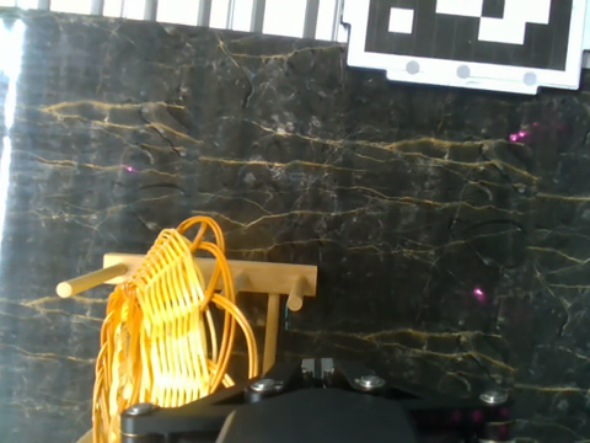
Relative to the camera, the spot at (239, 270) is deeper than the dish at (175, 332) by 6.1 in.
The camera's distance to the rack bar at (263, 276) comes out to 16.0 in.
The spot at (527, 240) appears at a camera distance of 16.2 in.
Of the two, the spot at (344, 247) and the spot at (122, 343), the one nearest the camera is the spot at (122, 343).
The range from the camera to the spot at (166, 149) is 16.6 in.
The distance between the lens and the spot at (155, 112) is 16.6 in.
